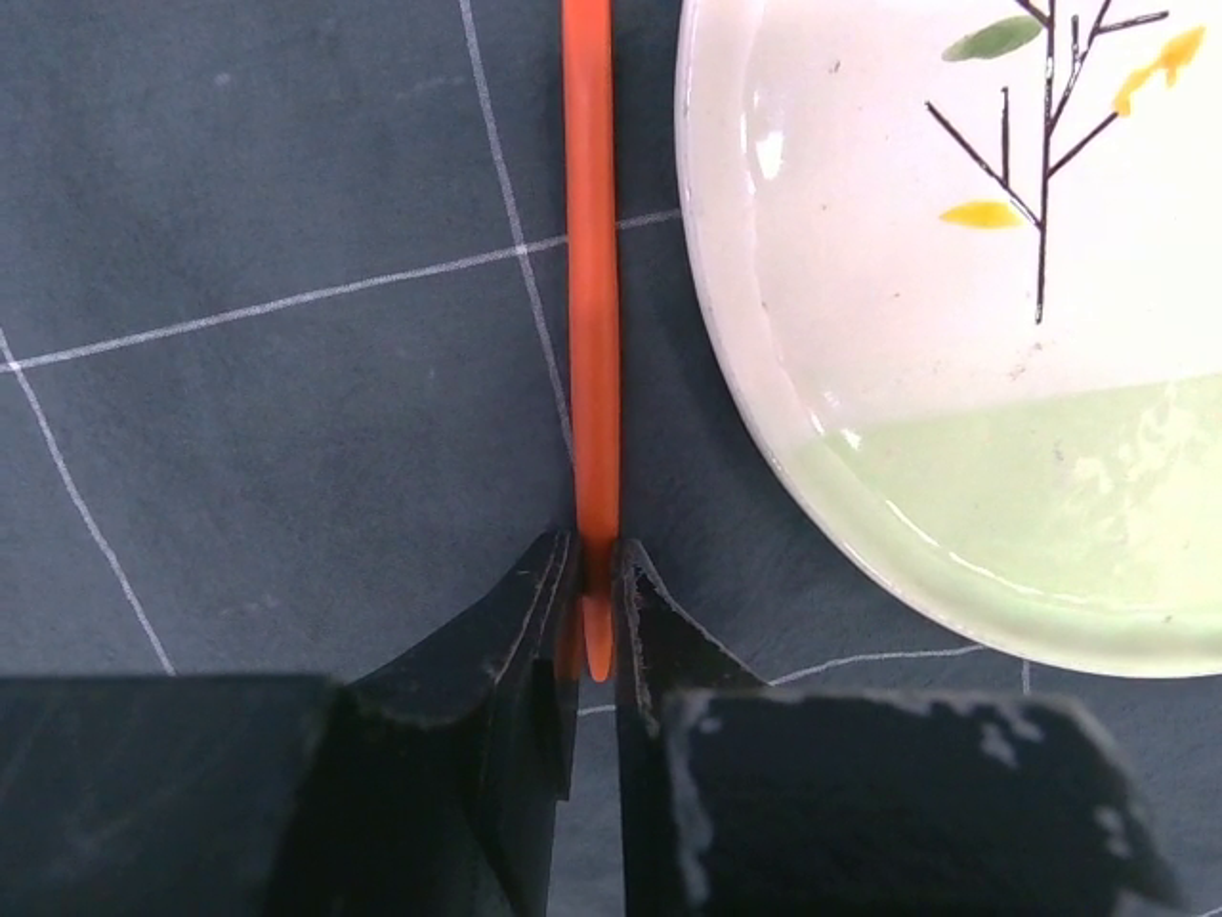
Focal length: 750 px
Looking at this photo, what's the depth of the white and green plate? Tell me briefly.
Looking through the camera, the white and green plate is about 12.6 centimeters away.
